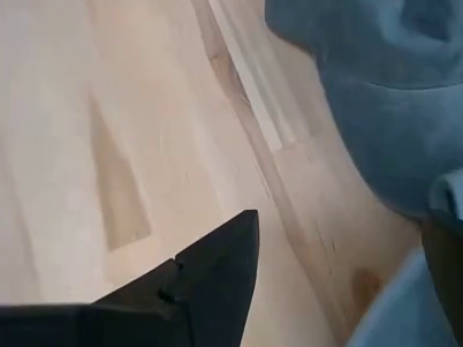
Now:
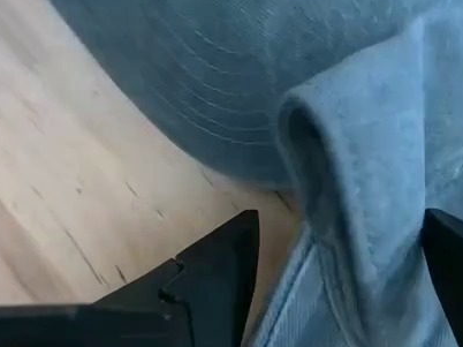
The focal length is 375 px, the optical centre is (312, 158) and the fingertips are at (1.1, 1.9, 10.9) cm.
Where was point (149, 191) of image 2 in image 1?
[354, 205]
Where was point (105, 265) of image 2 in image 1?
[326, 238]
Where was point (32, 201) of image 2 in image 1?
[300, 198]
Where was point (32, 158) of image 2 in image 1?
[305, 178]
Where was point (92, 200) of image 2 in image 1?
[326, 203]
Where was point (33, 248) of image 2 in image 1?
[297, 222]
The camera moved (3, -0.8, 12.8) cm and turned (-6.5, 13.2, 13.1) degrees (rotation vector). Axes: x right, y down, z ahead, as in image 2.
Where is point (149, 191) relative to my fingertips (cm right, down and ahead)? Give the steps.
In image 1: (354, 205)
Lens distortion: small
Without the rotation = (354, 205) rotated by (6.5, -13.2, -13.1) degrees = (273, 162)
Shift in x = 273 - 149 = 124 px
Pixels from centre = 273 - 312 = -39 px
Depth = (focal length × move right - pixels from centre × move ahead) / shift = (375 × 3 - (-39) × 12.8) / 124 = (1125 - (-499.2)) / 124 = 1624.2 / 124 = 13.1 cm
Right of the camera = (x - centre x) × depth / focal length = (149 - 312) × 13.1 / 375 = -5.7 cm
Down from the camera = (y - centre y) × depth / focal length = (191 - 158) × 13.1 / 375 = 1.2 cm
From the fingertips = (right, down, depth) - fingertips = (-5.7, 1.2, 13.1) - (1.1, 1.9, 10.9) = (-6.8, -0.7, 2.2) cm
Between the fingers? no
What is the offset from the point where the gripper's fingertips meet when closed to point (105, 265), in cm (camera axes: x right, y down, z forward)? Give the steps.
In image 1: (326, 238)
Lens distortion: small
Without the rotation = (326, 238) rotated by (6.5, -13.2, -13.1) degrees = (253, 200)
Shift in x = 253 - 105 = 148 px
Pixels from centre = 253 - 312 = -59 px
Depth = (focal length × move right - pixels from centre × move ahead) / shift = (375 × 3 - (-59) × 12.8) / 148 = (1125 - (-755.2)) / 148 = 1880.2 / 148 = 12.7 cm
Right of the camera = (x - centre x) × depth / focal length = (105 - 312) × 12.7 / 375 = -7.0 cm
Down from the camera = (y - centre y) × depth / focal length = (265 - 158) × 12.7 / 375 = 3.6 cm
From the fingertips = (right, down, depth) - fingertips = (-7.0, 3.6, 12.7) - (1.1, 1.9, 10.9) = (-8.1, 1.7, 1.8) cm
Between the fingers? no
